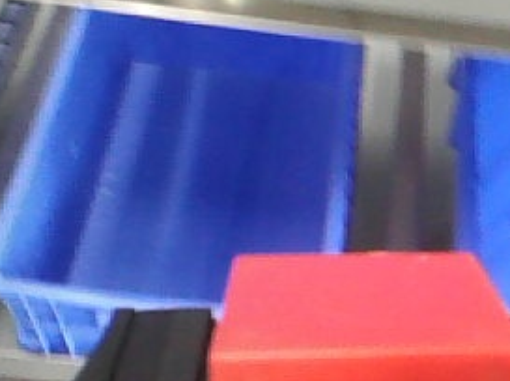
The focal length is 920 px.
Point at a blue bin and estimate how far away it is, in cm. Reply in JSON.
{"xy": [191, 148], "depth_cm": 113.5}
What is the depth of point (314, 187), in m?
1.113
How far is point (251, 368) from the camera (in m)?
0.095
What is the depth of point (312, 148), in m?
1.150
